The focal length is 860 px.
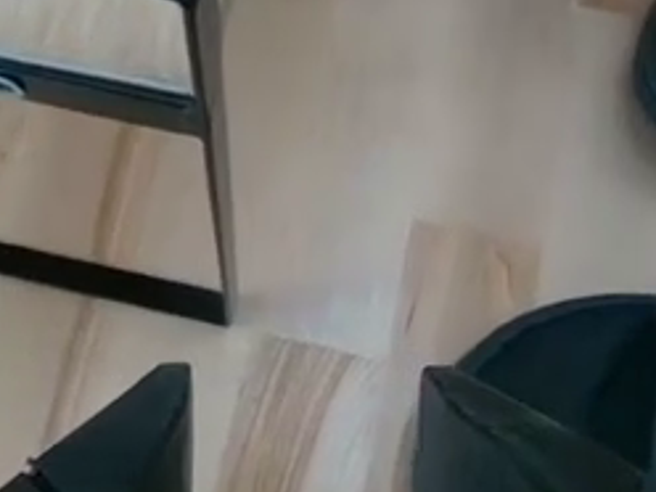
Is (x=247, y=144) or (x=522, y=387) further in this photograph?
(x=247, y=144)

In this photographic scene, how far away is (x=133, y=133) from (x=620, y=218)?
0.169m

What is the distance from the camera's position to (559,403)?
261 millimetres

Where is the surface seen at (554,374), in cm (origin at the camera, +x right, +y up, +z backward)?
(6.6, -3.8, -26.1)

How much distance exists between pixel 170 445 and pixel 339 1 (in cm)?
25.9

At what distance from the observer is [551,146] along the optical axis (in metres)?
0.306

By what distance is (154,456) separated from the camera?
0.255 feet

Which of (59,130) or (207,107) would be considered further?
(59,130)

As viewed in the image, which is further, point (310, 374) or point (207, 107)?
point (310, 374)

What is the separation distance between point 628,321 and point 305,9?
0.154 metres

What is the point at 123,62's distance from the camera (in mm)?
136

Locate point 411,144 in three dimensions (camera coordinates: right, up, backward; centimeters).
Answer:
(2.8, 3.5, -30.3)

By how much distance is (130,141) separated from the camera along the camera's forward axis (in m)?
0.296

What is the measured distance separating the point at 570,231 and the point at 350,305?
78 millimetres

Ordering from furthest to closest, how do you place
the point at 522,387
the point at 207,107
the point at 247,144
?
1. the point at 247,144
2. the point at 522,387
3. the point at 207,107

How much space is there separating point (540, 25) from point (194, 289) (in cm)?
15.8

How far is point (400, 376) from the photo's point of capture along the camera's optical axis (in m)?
0.280

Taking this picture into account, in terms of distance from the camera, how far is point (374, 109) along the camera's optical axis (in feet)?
1.003

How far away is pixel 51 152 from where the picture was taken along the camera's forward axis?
292 mm

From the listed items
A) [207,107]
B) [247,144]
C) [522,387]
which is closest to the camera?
[207,107]

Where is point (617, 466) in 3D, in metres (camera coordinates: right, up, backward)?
(0.026, -0.020, -0.080)

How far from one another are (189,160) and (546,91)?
12.8 cm

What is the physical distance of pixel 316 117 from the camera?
0.303m
